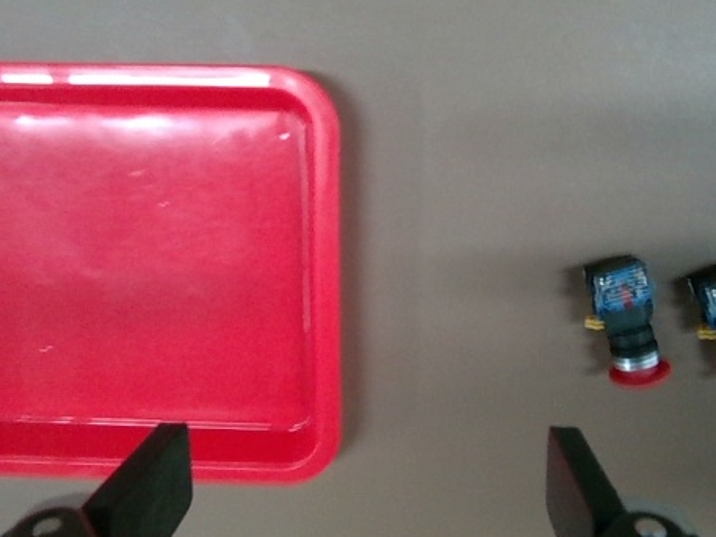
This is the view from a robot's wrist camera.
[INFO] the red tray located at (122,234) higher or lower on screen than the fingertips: Higher.
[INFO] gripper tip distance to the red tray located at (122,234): 29.3 cm.
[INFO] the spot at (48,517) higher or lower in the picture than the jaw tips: Lower.
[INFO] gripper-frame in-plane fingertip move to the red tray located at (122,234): Left 17.4 cm and up 4.2 cm.
